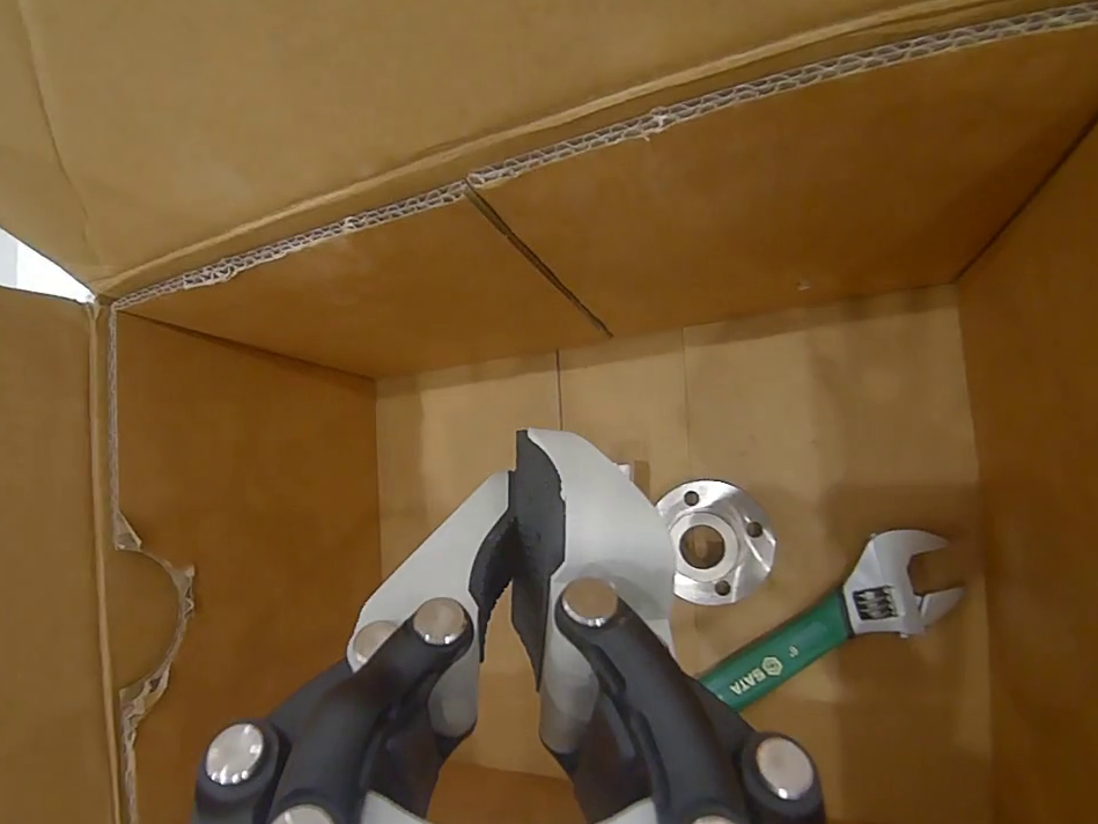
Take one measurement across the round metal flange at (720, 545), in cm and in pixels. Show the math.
Physical size ≈ 5.6 cm
Edges: (706, 479), (733, 602)
Size in pixels = √((733 − 706)² + (602 − 479)²) = 126 px
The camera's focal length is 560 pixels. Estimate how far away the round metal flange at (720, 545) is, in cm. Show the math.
Distance = focal length × physical size ÷ size in pixels = 560 × 5.6 ÷ 126 = 24.9 cm
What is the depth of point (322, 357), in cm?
27.3
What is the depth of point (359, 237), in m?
0.161
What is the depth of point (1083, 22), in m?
0.086
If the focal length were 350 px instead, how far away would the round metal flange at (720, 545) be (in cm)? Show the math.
Distance = focal length × physical size ÷ size in pixels = 350 × 5.6 ÷ 126 = 15.6 cm
